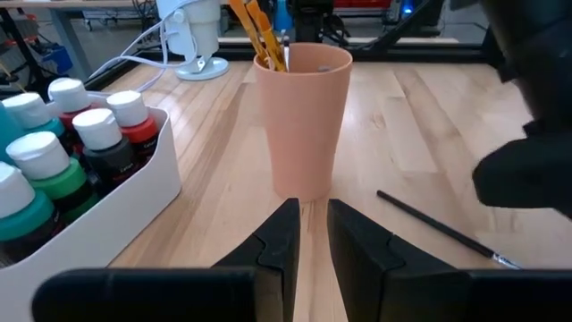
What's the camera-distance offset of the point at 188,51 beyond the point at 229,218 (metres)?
around 0.24 metres
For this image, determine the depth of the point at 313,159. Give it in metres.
around 0.25 metres
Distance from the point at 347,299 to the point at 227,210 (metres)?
around 0.20 metres
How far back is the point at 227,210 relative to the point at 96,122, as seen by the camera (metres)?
around 0.07 metres
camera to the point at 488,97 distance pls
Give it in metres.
around 0.45 metres
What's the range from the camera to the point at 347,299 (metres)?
around 0.08 metres
